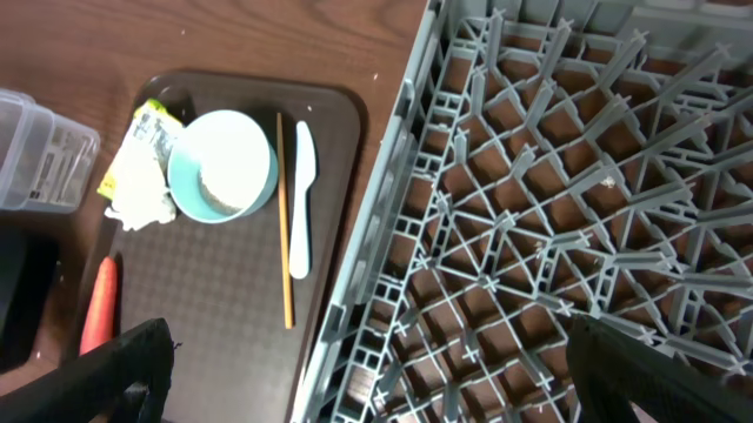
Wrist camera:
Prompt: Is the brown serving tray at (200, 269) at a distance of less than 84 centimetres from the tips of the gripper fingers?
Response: yes

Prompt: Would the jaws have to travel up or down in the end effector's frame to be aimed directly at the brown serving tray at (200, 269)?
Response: down

